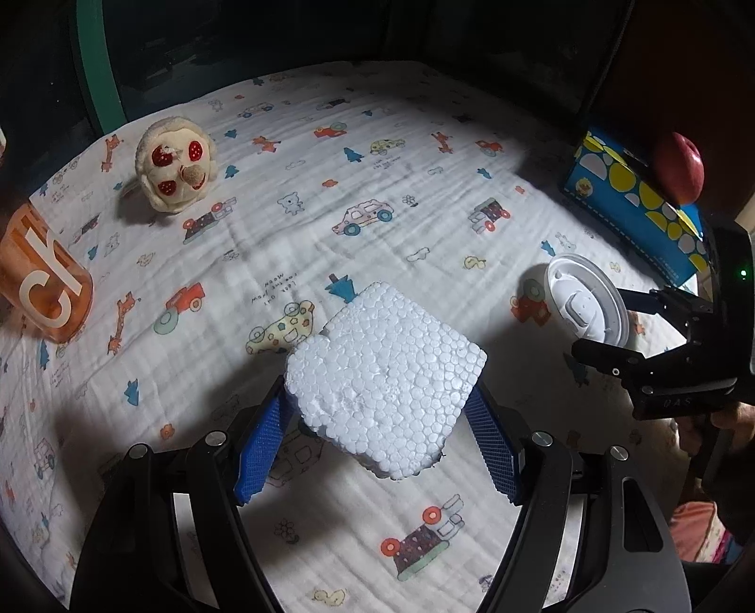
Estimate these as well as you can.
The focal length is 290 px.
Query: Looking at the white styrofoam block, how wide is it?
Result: Around 5.9 centimeters
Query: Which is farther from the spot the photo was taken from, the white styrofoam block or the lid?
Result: The lid
